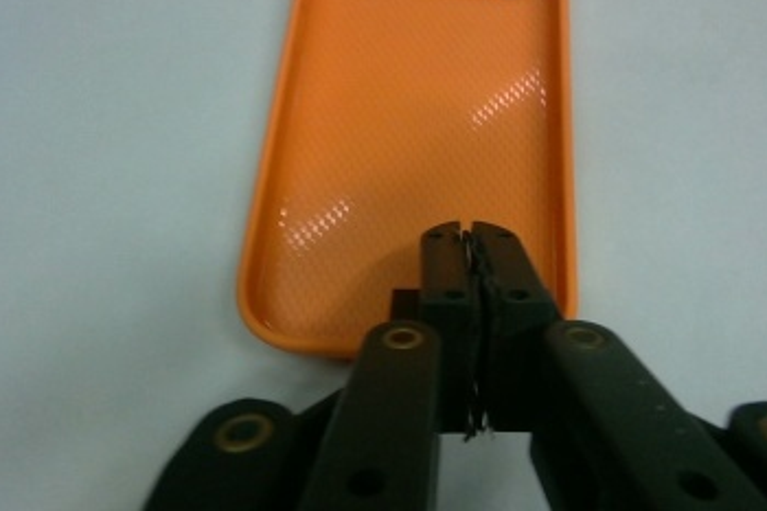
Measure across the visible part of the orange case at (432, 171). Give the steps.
Actual span ~ 7.7 cm
Edge pixels: (261, 171), (570, 171)
Apparent span = 570 - 261 = 309 px
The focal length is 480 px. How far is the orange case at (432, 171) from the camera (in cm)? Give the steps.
Distance = focal length * actual span / apparent span = 480 * 7.7 / 309 = 12.0 cm
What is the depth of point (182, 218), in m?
0.121
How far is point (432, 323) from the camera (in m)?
0.071
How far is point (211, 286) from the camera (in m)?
0.115
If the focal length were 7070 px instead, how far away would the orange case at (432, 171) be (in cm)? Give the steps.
Distance = focal length * actual span / apparent span = 7070 * 7.7 / 309 = 176.2 cm
